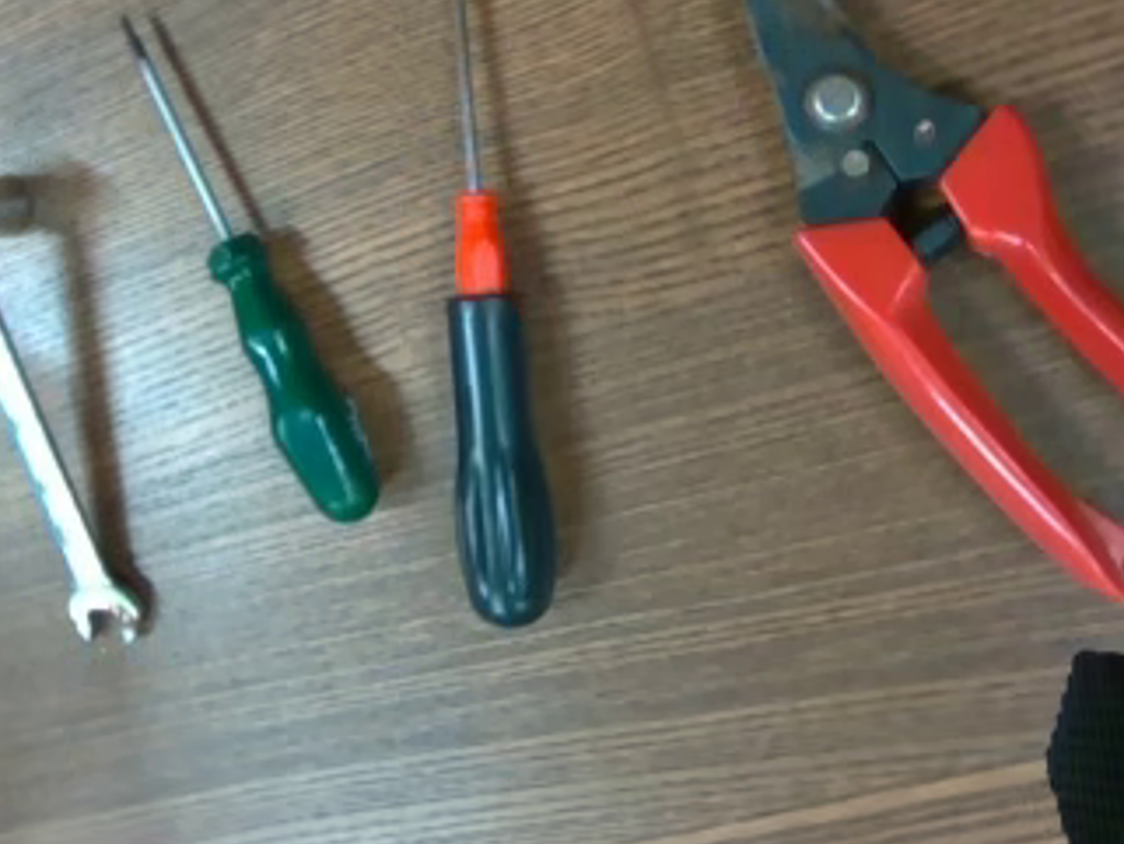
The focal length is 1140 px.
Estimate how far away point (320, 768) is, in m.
0.288
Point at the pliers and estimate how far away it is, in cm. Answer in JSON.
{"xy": [887, 145], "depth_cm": 23.4}
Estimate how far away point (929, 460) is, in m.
0.246
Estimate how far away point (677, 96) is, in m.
0.257
